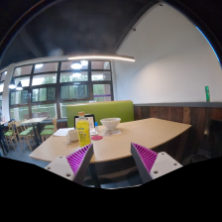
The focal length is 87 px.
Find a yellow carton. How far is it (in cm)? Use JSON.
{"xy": [83, 130], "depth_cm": 37.1}
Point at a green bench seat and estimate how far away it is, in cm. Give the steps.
Location: (117, 108)
Opposite edges: (67, 116), (133, 110)
Size in the image = √((133 − 67)² + (116 − 110)²) = 66 px
Actual size ≈ 128.4 cm
Depth = focal length × actual size / size in the image = 87 × 128.4 / 66 = 169.3 cm
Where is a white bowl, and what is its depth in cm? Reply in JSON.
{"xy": [110, 124], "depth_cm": 76.5}
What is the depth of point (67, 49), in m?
2.331
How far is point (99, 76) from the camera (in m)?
3.424
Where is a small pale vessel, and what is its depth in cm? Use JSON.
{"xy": [71, 136], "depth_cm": 54.4}
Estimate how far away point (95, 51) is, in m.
2.863
